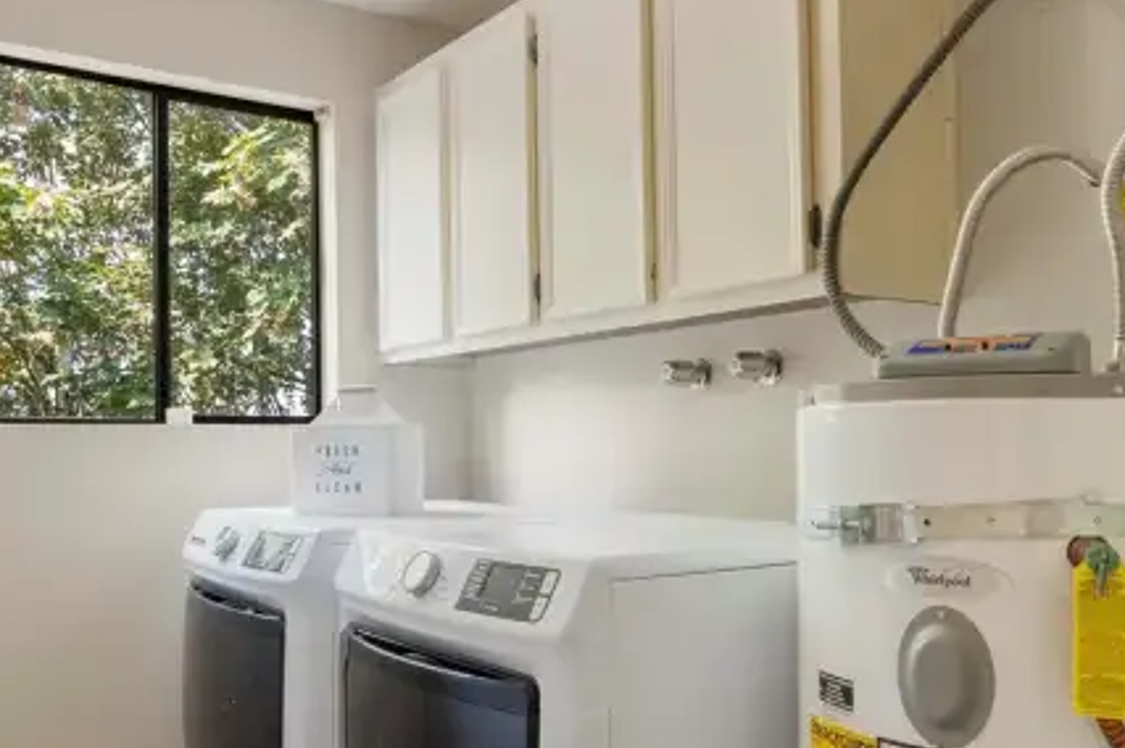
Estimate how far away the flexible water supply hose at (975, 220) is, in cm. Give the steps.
Endpoints: (1099, 166), (936, 336)
Real size ~ 32.7 cm
Apparent size = sqrt((1099 - 936)**2 + (336 - 166)**2) = 236 px
Focal length ~ 1080 px
Depth = focal length * real size / apparent size = 1080 * 32.7 / 236 = 149.6 cm
